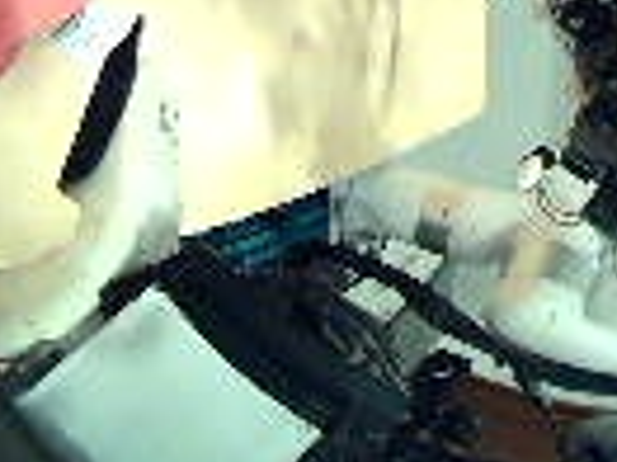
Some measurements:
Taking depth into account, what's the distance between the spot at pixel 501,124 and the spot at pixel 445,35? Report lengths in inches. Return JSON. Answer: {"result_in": 28.7}
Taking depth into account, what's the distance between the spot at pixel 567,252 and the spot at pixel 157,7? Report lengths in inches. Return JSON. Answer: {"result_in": 16.7}
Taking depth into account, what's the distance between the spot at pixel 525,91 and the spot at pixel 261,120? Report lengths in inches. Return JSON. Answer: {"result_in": 39.9}
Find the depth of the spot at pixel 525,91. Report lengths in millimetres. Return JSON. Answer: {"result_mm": 982}
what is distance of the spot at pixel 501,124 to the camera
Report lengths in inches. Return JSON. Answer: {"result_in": 43.1}
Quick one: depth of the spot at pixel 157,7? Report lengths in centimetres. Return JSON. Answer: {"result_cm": 21.4}
